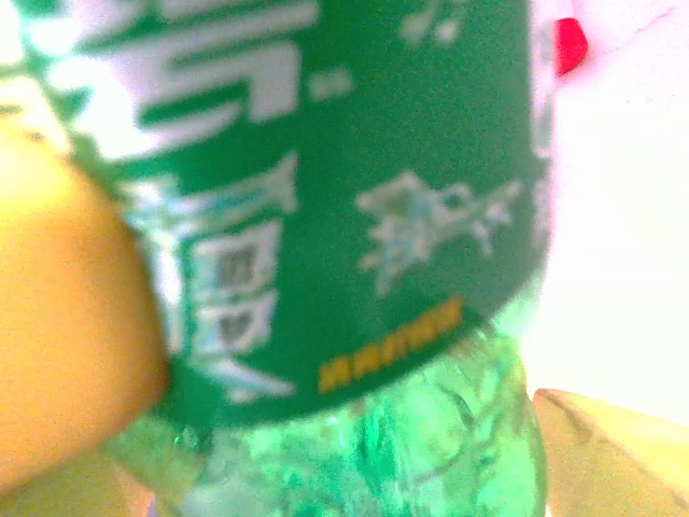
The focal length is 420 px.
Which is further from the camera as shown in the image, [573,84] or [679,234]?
[573,84]

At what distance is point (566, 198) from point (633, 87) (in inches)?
2.72

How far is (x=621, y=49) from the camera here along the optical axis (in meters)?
0.24

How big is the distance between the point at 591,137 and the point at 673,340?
4.67 inches

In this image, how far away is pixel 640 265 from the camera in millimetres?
211

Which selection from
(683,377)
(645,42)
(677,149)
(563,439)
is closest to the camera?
(563,439)

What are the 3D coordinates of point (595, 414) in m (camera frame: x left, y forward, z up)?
(-0.047, 0.078, -0.029)

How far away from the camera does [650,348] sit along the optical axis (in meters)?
0.20

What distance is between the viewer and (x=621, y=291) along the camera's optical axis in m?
0.21

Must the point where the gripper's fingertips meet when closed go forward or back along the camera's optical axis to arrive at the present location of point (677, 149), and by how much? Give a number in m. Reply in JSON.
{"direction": "forward", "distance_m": 0.118}

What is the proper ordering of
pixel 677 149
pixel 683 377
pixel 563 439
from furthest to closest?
pixel 677 149 → pixel 683 377 → pixel 563 439

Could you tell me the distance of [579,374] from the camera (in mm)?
218

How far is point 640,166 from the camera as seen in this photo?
0.727 ft

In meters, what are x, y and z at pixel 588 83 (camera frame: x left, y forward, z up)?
(-0.147, 0.250, 0.105)

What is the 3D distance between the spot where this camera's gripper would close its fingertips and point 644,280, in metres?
0.19

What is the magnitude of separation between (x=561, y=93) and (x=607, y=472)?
0.26 metres

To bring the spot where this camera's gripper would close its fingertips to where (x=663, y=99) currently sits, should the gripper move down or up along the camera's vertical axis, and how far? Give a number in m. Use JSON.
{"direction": "up", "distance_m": 0.118}

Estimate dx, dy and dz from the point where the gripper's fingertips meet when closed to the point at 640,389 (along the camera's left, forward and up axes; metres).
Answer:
(-0.141, 0.106, -0.029)

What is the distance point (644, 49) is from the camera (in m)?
0.23

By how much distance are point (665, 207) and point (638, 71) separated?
8.2 cm

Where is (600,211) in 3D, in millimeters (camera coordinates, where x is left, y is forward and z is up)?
(-141, 229, 26)

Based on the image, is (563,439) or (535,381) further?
(535,381)

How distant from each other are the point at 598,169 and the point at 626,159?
0.045ft

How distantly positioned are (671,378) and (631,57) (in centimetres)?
17.6

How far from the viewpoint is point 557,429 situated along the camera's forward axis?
0.08m

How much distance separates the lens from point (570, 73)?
10.21 inches

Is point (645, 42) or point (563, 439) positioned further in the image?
point (645, 42)
